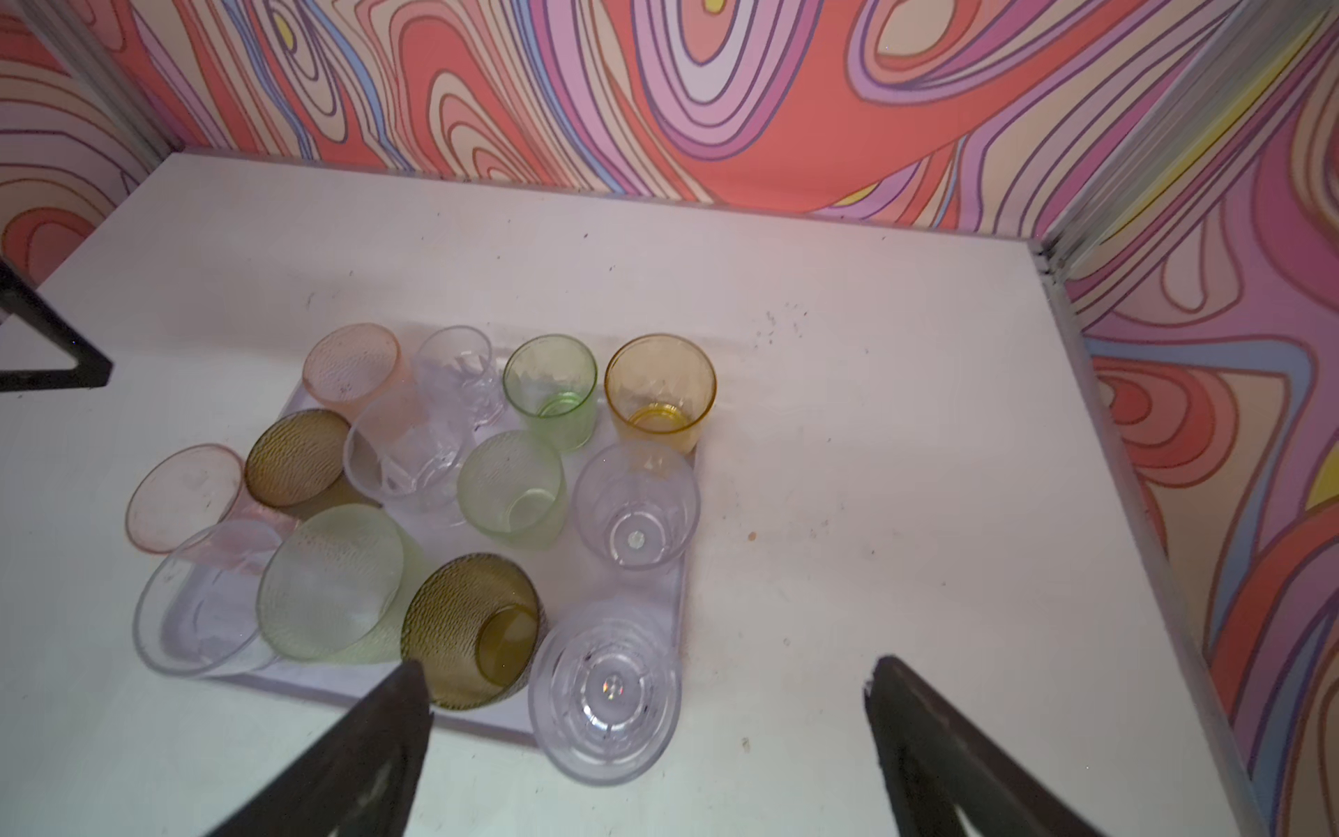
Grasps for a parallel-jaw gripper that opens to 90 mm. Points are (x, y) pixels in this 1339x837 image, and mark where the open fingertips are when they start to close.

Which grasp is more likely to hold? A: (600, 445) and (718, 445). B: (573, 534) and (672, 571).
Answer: A

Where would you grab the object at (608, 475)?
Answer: [[598, 444], [699, 467]]

